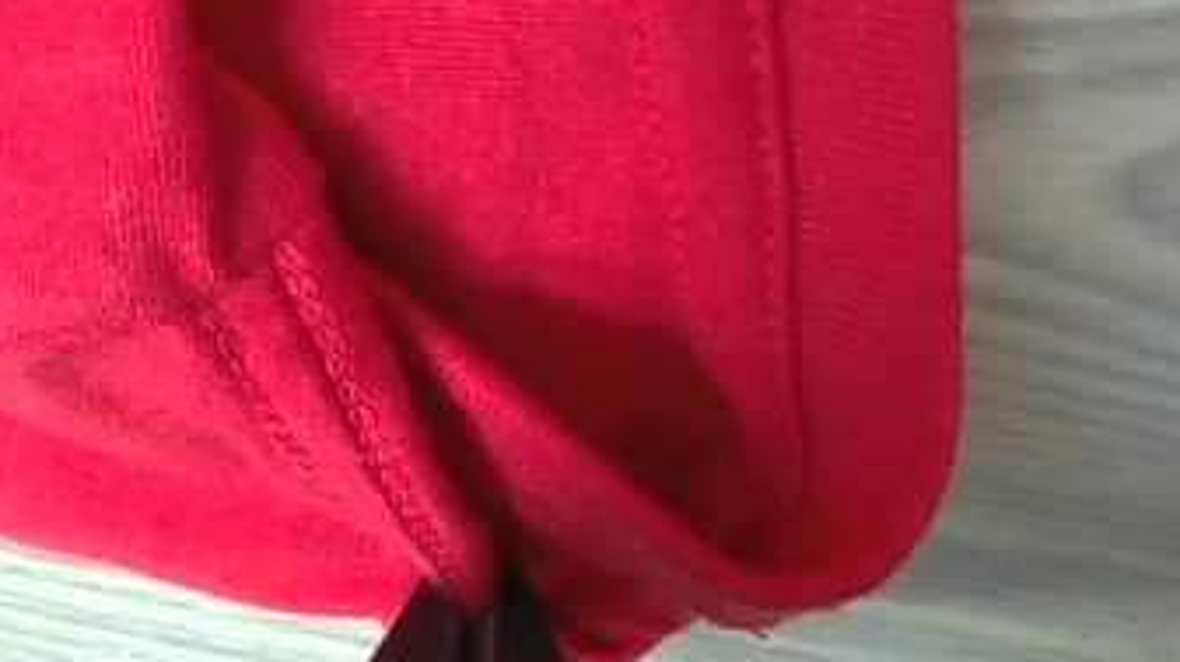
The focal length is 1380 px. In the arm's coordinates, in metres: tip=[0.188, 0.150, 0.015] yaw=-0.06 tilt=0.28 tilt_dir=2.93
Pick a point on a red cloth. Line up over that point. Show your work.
Red cloth: at (267, 85)
Where the gripper would land: (491, 554)
Offset right in the picture ≈ -0.015 m
Offset up in the picture ≈ 0.062 m
Picture right, in the arm's axes = (cos(yaw), sin(yaw)) = (cos(-0.06), sin(-0.06)) = (0.998, -0.060)
Picture up, in the arm's axes = (-sin(yaw), cos(yaw)) = (0.060, 0.998)
Move = offset right * picture right + offset up * picture up = -0.015 * (0.998, -0.060) + 0.062 * (0.060, 0.998) = (-0.011, 0.063) m
Target = tip + move = (0.188, 0.150) + (-0.011, 0.063) = (0.177, 0.213) m
Length of the move = sqrt((-0.011)^2 + 0.063^2) = 0.064 m
Lined up to begin with (within 0.02 m)? 0.064 >= 0.02, so no
